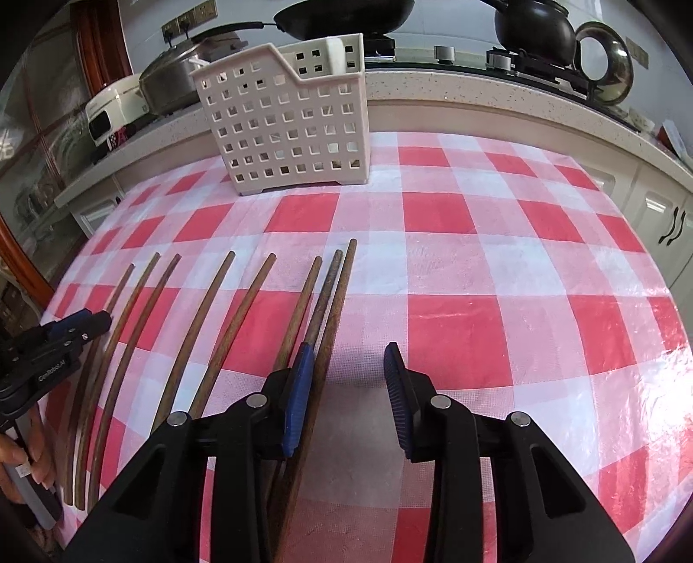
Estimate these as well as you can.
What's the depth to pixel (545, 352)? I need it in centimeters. 11.7 cm.
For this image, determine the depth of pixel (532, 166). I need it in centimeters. 25.3 cm.
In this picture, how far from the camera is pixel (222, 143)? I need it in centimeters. 21.0 cm.
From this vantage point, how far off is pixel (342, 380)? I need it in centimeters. 12.7 cm.
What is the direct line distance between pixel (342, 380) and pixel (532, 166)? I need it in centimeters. 33.2 cm.
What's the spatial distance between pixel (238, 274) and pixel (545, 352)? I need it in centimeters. 20.9 cm.
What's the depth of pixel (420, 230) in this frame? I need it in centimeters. 19.1 cm.
